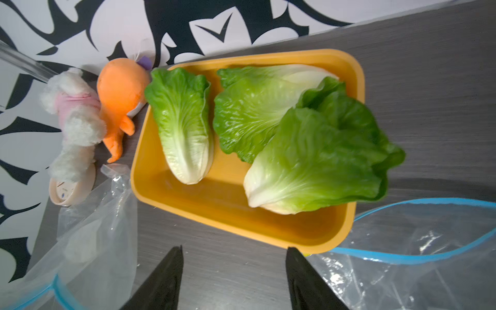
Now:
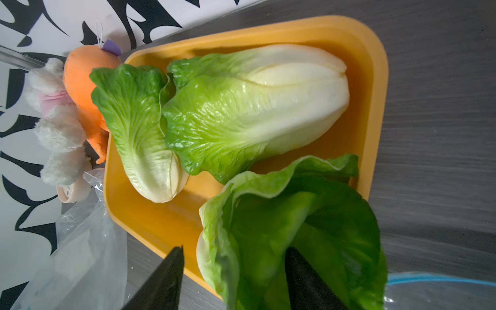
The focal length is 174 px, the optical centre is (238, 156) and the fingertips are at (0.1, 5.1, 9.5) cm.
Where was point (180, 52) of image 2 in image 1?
[218, 66]
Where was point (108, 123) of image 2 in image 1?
[158, 111]
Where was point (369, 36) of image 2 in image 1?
[354, 62]
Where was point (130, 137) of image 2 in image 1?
[179, 120]
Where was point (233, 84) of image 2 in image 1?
[272, 82]
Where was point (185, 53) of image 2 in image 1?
[223, 67]
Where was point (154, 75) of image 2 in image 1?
[202, 78]
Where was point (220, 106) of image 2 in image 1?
[261, 96]
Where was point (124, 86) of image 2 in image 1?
[178, 83]
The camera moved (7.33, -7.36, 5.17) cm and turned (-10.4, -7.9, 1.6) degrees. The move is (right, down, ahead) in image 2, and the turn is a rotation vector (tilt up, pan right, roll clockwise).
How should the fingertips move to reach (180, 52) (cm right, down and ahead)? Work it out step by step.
Same point in image 1: (218, 66)
Lens distortion: small
Corrected for the turn = (218, 66) rotated by (10.4, 7.9, -1.6) degrees = (238, 23)
Shift in x = 238 − 180 = 58 px
Pixels from centre = 238 − 238 = 0 px
Depth = (focal length × move right − pixels from centre × move ahead) / shift = (174 × 7.33 − 0 × 5.17) / 58 = (1275.42 − 0) / 58 = 1275.42 / 58 = 22.0 cm
Right of the camera ≈ -7.4 cm
Down from the camera ≈ -12.3 cm
From the fingertips = (right, down, depth) − fingertips = (-7.4, -12.3, 22.0) − (0.1, 5.1, 9.5) = (-7.5, -17.4, 12.5) cm
Between the fingers? no
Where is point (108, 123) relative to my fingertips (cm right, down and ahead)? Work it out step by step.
Same point in image 1: (158, 111)
Lens distortion: small
Corrected for the turn = (158, 111) rotated by (10.4, 7.9, -1.6) degrees = (180, 81)
Shift in x = 180 − 108 = 72 px
Pixels from centre = 180 − 238 = -58 px
Depth = (focal length × move right − pixels from centre × move ahead) / shift = (174 × 7.33 − (-58) × 5.17) / 72 = (1275.42 − (-299.86)) / 72 = 1575.28 / 72 = 21.9 cm
Right of the camera ≈ -16.4 cm
Down from the camera ≈ -3.9 cm
From the fingertips = (right, down, depth) − fingertips = (-16.4, -3.9, 21.9) − (0.1, 5.1, 9.5) = (-16.5, -9.0, 12.4) cm
Between the fingers? no
